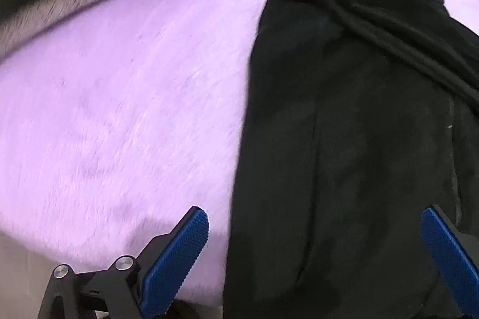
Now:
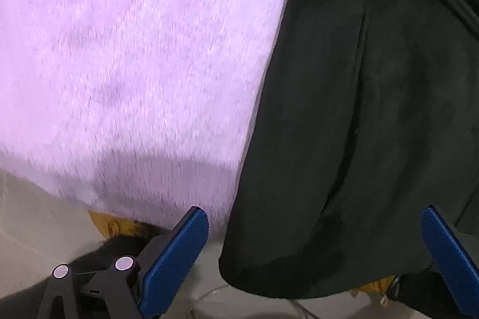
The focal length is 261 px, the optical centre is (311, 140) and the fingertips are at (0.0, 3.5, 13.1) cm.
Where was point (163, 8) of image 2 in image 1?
[148, 143]
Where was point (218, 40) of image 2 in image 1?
[193, 167]
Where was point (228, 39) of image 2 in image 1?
[201, 165]
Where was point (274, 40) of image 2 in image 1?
[236, 158]
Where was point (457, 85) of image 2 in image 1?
[422, 149]
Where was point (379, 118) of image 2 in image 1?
[337, 203]
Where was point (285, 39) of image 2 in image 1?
[246, 154]
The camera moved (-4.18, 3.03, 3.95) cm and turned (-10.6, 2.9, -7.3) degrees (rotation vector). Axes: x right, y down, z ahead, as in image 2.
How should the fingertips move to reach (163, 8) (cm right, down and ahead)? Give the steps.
In image 1: (148, 143)
Lens distortion: too large to triangulate
Depth ≈ 11.3 cm
Right of the camera ≈ -8.1 cm
Down from the camera ≈ -7.2 cm
From the fingertips = (right, down, depth) - fingertips = (-8.1, -7.2, 11.3) - (0.0, 3.5, 13.1) = (-8.1, -10.7, -1.8) cm
Between the fingers? no
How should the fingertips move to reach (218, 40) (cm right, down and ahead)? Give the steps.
In image 1: (193, 167)
Lens distortion: too large to triangulate
Depth ≈ 12.9 cm
Right of the camera ≈ -5.1 cm
Down from the camera ≈ -5.5 cm
From the fingertips = (right, down, depth) - fingertips = (-5.1, -5.5, 12.9) - (0.0, 3.5, 13.1) = (-5.1, -9.0, -0.2) cm
Between the fingers? no
